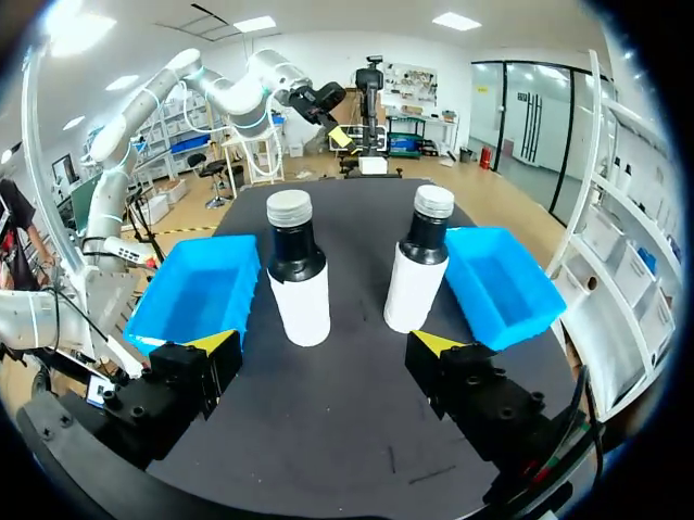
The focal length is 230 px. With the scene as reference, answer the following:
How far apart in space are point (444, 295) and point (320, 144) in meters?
4.030

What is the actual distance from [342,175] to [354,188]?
7.852ft

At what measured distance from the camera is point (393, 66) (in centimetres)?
307.7

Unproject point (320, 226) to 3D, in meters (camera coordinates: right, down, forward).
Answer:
(-0.060, -0.077, 0.523)

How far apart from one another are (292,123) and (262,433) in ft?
14.415

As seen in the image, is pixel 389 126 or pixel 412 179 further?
pixel 389 126

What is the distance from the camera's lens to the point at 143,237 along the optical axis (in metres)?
1.072

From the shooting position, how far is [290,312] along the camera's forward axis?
244 mm

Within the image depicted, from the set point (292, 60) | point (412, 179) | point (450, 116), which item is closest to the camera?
point (412, 179)

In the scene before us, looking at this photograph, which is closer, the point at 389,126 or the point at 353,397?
the point at 353,397

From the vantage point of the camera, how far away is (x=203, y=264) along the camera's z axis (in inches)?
14.85

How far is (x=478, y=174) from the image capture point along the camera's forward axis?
126.00 inches

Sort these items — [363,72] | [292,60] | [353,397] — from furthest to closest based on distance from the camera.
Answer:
[292,60], [363,72], [353,397]

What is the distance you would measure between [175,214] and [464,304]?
9.709 ft

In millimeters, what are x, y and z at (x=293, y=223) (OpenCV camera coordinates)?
(-44, -31, 185)

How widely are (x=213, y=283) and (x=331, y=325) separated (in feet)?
0.733

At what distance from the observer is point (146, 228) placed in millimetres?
1012

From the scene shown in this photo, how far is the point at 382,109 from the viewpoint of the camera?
121.32 inches

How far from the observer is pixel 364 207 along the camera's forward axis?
597mm

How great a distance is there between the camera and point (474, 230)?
392mm

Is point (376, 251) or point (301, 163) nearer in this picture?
point (376, 251)

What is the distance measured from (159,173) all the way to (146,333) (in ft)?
15.817

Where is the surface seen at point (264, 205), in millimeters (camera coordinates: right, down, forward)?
(-232, -153, 607)
